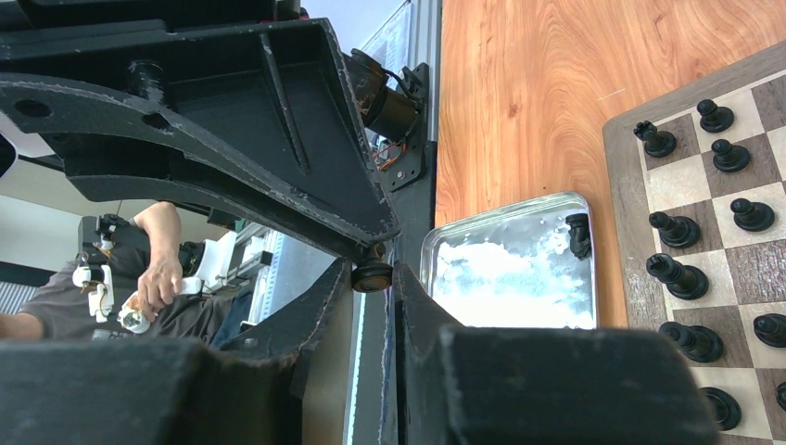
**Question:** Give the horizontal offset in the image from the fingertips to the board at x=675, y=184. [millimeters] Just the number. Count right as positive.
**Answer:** +184

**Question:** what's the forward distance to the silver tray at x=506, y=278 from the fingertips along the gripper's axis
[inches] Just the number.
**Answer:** 4

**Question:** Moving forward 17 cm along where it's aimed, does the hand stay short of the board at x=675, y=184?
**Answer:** No.

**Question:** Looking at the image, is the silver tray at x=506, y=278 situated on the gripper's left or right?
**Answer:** right

